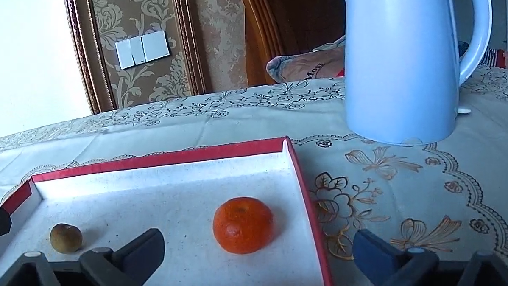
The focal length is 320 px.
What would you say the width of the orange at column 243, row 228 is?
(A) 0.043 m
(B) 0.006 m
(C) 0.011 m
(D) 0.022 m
(A)
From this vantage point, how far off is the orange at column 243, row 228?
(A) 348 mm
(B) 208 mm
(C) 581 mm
(B)
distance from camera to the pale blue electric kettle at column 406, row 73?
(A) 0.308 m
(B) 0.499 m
(A)
